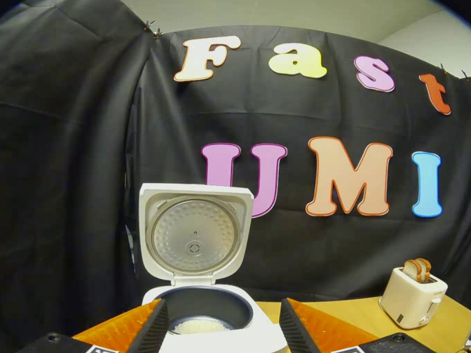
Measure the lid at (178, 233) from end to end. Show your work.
Actual span ~ 22.8 cm
Edge pixels: (139, 233), (247, 235)
Apparent span = sqrt((247 - 139)**2 + (235 - 233)**2) = 108 px
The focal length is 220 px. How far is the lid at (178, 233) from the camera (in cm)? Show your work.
Distance = focal length * actual span / apparent span = 220 * 22.8 / 108 = 46.4 cm
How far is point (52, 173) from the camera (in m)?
0.450
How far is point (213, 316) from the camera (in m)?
0.468
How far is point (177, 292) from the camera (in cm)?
43.6
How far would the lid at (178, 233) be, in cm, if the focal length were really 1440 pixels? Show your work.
Distance = focal length * actual span / apparent span = 1440 * 22.8 / 108 = 304.0 cm
